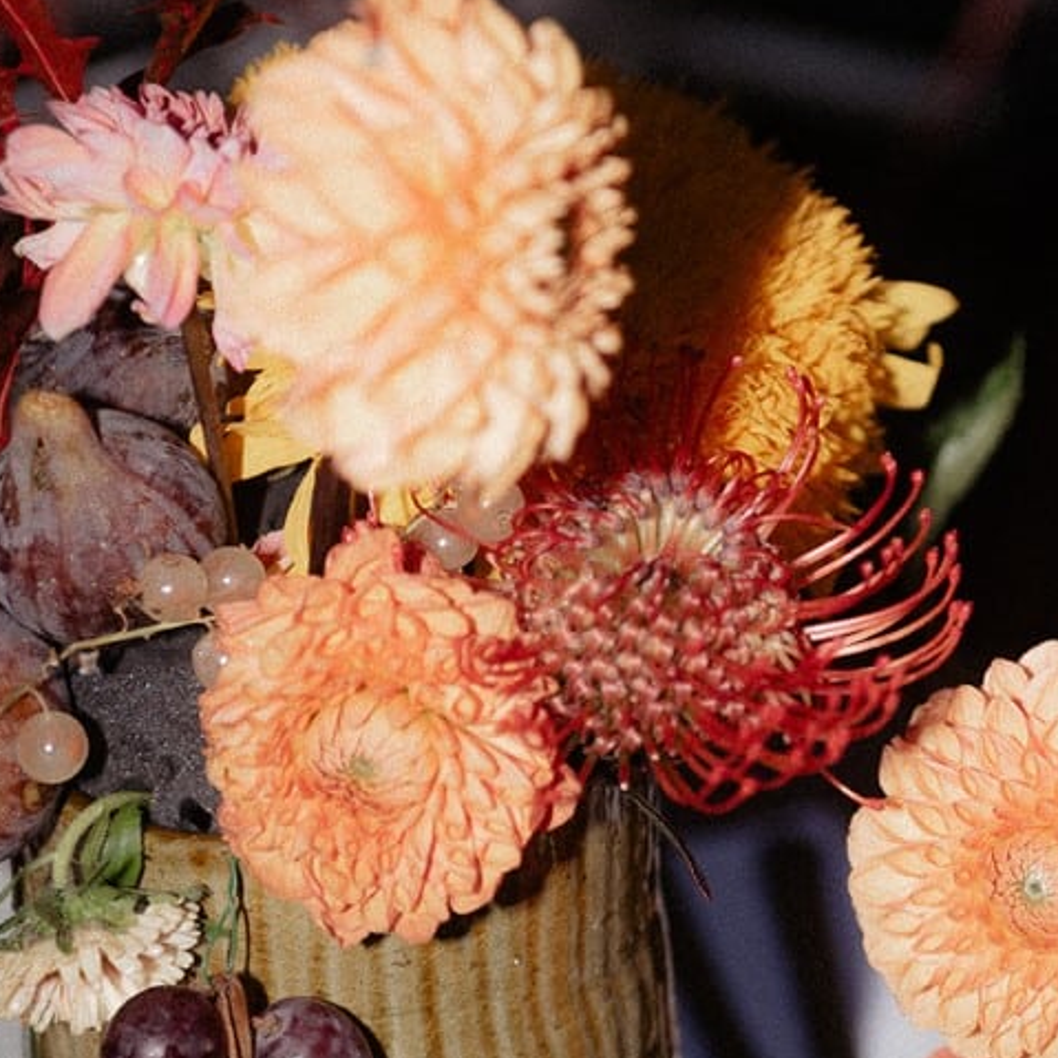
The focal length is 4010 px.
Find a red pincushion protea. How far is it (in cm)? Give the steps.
Position in the image: (729, 619)
Endpoints: (517, 604), (961, 623)
Apparent size = √((961 − 517)² + (623 − 604)²) = 444 px
Real size ≈ 8.8 cm
Depth = focal length × real size / apparent size = 4010 × 8.8 / 444 = 79.5 cm
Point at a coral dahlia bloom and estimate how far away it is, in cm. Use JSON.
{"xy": [429, 237], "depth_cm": 69.2}
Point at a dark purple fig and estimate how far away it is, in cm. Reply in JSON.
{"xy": [85, 513], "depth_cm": 80.9}
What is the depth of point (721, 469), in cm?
80.4
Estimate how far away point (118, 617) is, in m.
0.82
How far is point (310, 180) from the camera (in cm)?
69.4
